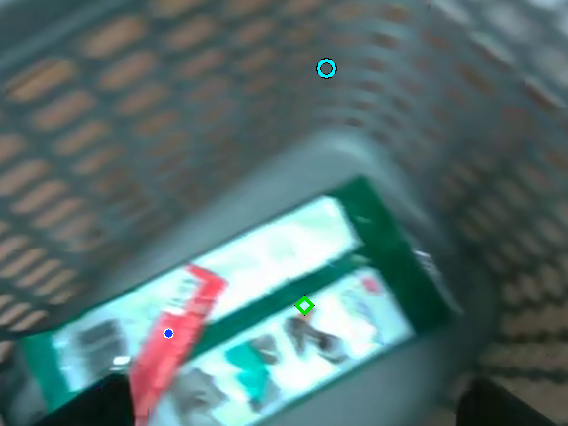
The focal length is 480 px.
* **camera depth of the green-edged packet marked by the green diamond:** 36.8cm
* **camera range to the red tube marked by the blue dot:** 35.6cm
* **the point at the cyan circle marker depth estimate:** 35.2cm
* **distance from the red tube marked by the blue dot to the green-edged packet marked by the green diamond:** 10.4cm
